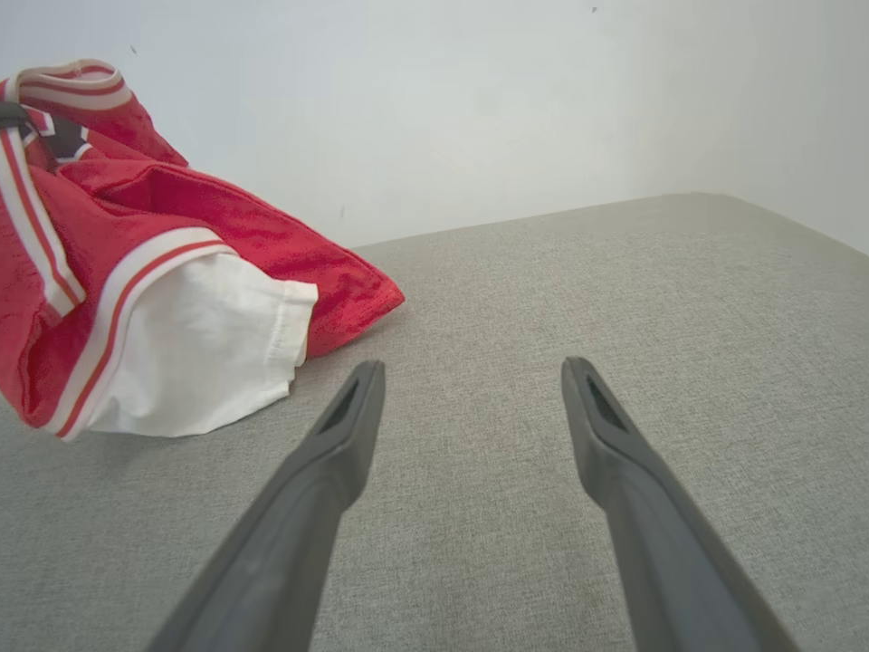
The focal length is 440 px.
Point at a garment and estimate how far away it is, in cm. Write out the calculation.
Location: (151, 295)
Endpoints: (17, 411), (199, 173)
Size in pixels = sqrt((199 - 17)**2 + (411 - 173)**2) = 300 px
True size ~ 15.1 cm
Distance = focal length * true size / size in pixels = 440 * 15.1 / 300 = 22.1 cm
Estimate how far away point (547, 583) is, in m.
0.18
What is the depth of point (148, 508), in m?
0.22
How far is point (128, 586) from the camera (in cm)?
19.4
